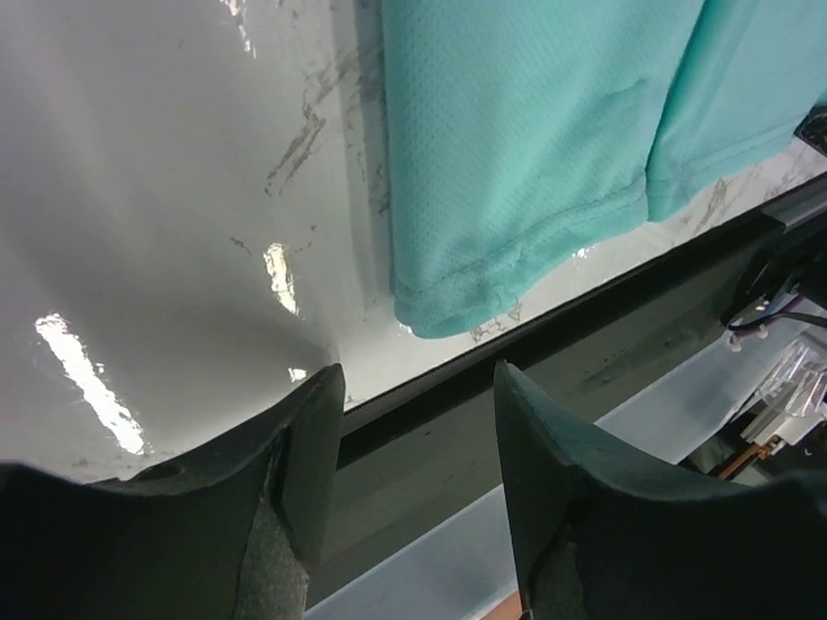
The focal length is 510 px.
Input: how far left-right is the teal cloth at (530, 106) relative to the hand
I need it in cm. Reply in plain English.
Output: Looks like 2.9 centimetres right.
Input: Quick one: depth of the teal cloth at (530, 106)? I need it in cm. Reply in plain English.
Output: Around 12.4 centimetres.
